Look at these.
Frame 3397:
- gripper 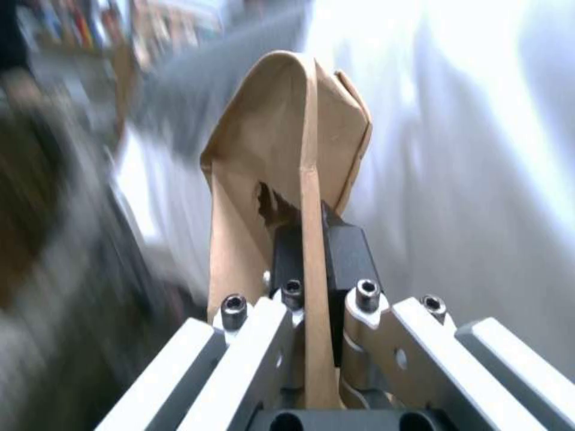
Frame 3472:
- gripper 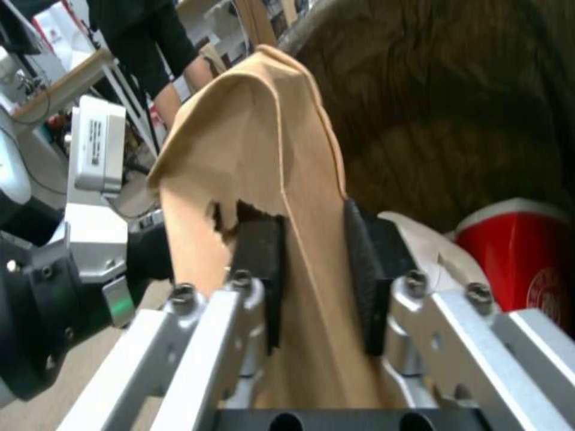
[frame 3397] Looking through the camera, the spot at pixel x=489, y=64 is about 0.17 m away.
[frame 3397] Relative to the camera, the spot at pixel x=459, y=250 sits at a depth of 0.18 m.
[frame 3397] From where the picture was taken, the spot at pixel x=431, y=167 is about 0.19 m away.
